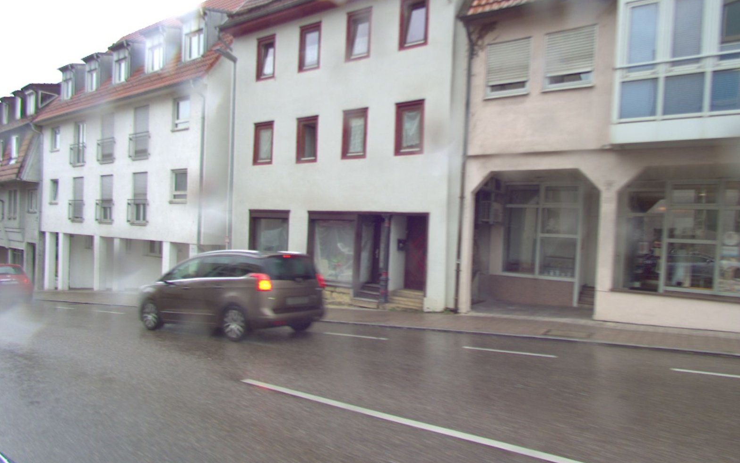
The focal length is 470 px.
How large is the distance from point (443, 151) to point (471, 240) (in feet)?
7.49

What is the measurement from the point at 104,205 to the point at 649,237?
22.6m

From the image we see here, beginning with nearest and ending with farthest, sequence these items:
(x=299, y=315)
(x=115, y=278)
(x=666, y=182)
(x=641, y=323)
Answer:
1. (x=299, y=315)
2. (x=641, y=323)
3. (x=666, y=182)
4. (x=115, y=278)

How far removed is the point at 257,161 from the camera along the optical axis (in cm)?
1612

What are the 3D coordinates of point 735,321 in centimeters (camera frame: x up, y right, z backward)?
(-160, 672, -827)

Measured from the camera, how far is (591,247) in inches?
509

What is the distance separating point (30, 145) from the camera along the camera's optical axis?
91.2 ft

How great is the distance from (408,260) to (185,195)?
10.0 meters

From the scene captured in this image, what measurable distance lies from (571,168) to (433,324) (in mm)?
4466

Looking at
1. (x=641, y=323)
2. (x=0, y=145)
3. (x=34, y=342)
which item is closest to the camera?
(x=34, y=342)

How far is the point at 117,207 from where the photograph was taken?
868 inches

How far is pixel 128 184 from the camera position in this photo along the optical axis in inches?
846

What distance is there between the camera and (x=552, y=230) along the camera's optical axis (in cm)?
1277

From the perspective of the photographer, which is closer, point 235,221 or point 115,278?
point 235,221

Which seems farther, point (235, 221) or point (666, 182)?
point (235, 221)

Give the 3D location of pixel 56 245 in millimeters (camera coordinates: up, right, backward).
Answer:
(-768, -17483, -27290)

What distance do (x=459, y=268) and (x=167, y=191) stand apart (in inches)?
522

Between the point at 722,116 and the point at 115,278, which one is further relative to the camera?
the point at 115,278

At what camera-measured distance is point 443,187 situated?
1183 cm

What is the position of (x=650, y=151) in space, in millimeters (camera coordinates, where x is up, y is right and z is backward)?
(1547, 5609, -9177)

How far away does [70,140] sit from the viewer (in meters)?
25.4

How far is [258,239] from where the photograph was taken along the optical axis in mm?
16292

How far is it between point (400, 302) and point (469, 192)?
3518 millimetres
